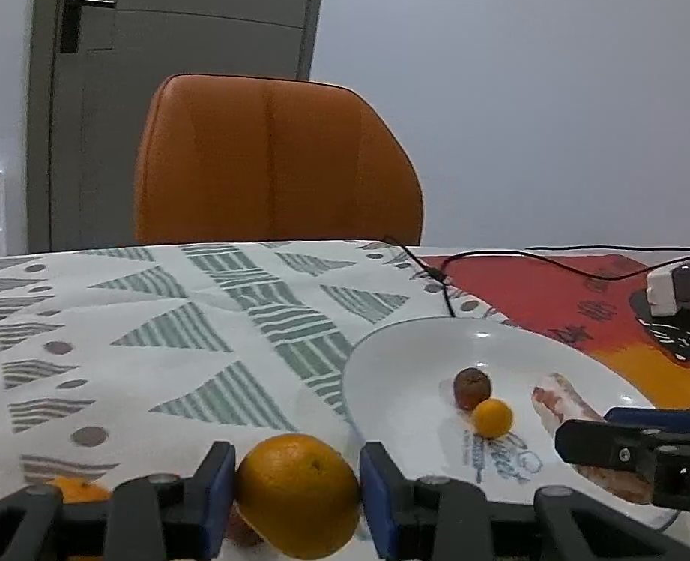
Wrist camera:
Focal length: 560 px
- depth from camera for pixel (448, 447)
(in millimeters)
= 296
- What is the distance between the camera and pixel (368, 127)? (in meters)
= 0.878
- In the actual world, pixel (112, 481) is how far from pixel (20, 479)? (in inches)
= 1.8
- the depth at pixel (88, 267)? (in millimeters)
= 433
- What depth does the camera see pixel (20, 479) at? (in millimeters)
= 212
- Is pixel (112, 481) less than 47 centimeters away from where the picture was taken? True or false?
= true
